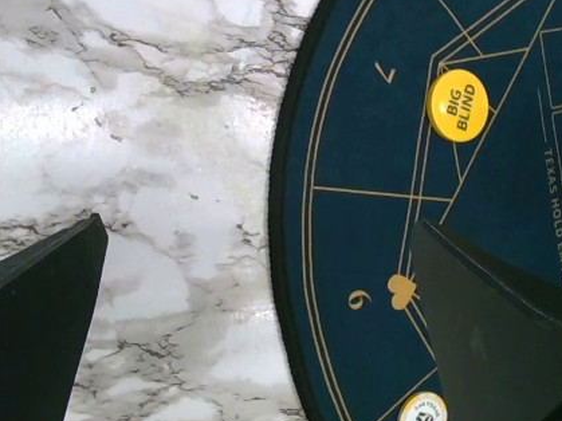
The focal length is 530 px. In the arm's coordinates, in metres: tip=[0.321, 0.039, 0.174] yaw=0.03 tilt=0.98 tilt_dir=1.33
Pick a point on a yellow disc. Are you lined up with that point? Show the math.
Yellow disc: at (456, 105)
Spot straight below the gripper: (161, 211)
Gap right in the picture ≈ 0.199 m
Gap up in the picture ≈ 0.072 m
Picture right, in the arm's axes = (cos(yaw), sin(yaw)) = (cos(0.03), sin(0.03)) = (1.000, 0.030)
Picture up, in the arm's axes = (-sin(yaw), cos(yaw)) = (-0.030, 1.000)
Move = gap right × picture right + gap up × picture up = 0.199 × (1.000, 0.030) + 0.072 × (-0.030, 1.000) = (0.197, 0.078) m
Goal = tip + move = (0.321, 0.039) + (0.197, 0.078) = (0.518, 0.117) m
Distance to move = √(0.197² + 0.078²) = 0.212 m
Lined up (within 0.02 m)? 0.212 ≥ 0.02, so no
